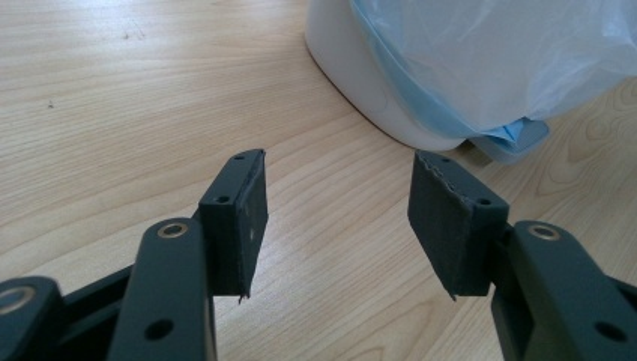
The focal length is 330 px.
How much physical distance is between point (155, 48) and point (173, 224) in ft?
0.68

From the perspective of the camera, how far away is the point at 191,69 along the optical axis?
0.761 ft

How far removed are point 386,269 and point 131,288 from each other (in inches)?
5.74

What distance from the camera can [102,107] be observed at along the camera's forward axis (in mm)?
194

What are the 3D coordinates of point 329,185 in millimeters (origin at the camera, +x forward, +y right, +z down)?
(205, 7, 3)

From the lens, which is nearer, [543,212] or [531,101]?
[531,101]

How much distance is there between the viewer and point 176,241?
71 millimetres

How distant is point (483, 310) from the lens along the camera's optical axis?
181mm

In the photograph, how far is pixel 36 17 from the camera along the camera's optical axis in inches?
8.75

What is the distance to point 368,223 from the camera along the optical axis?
0.645 feet

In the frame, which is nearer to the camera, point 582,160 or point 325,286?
point 325,286

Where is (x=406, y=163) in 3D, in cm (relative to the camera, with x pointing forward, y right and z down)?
(23.4, 6.3, -1.3)

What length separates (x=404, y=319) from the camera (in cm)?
16.8

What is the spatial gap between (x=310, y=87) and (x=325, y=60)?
0.085ft

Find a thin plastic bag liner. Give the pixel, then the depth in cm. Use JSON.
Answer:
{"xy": [513, 62], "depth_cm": 14.7}

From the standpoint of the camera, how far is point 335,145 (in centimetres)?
22.7

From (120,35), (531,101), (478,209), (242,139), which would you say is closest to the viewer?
(478,209)

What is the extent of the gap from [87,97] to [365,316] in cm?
20.5
